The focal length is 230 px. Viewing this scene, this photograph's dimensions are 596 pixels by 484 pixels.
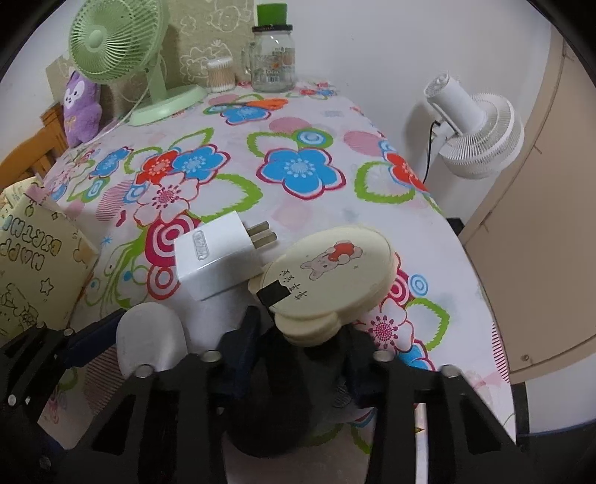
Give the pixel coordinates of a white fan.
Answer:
[477,138]

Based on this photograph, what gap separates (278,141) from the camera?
9.19 inches

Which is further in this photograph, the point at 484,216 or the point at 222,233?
the point at 484,216

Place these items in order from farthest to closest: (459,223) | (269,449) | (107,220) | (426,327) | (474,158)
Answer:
(459,223)
(474,158)
(107,220)
(426,327)
(269,449)

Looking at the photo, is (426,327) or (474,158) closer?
(426,327)

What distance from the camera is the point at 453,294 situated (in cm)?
13.6

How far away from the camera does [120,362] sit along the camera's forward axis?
0.086m

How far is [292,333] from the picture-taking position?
92 mm

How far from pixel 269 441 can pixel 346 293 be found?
7.9 centimetres

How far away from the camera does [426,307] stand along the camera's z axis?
0.431 ft

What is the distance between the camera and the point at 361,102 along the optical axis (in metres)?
0.501

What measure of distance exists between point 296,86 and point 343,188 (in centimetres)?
33.5

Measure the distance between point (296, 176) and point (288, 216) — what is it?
0.050 meters

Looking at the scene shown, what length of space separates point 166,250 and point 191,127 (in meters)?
0.220

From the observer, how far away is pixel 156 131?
0.904 feet

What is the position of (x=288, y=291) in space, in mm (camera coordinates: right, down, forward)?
(-4, 17, 108)

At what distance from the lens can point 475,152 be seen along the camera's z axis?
1.199ft

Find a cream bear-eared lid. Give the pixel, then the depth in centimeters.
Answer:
(330,281), 10.5 centimeters

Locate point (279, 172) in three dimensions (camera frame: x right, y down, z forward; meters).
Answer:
(-0.015, -0.075, 0.200)
